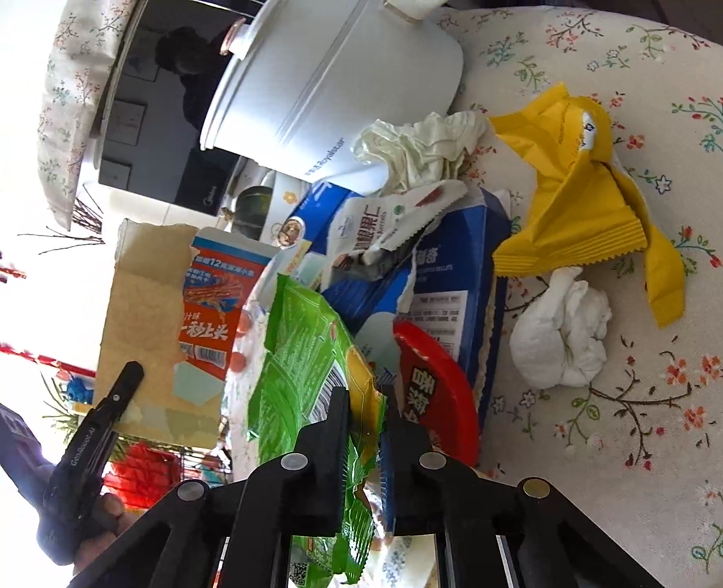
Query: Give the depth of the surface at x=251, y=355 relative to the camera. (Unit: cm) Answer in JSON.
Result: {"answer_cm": 56.6}
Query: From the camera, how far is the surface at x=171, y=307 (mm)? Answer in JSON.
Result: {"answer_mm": 248}
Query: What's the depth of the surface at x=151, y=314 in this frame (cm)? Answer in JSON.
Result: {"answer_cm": 24.0}
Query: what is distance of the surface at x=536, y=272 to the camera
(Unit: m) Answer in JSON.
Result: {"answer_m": 0.128}
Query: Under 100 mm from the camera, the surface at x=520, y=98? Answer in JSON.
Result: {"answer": false}
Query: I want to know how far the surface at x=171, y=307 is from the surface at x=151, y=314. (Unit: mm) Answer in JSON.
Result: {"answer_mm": 19}
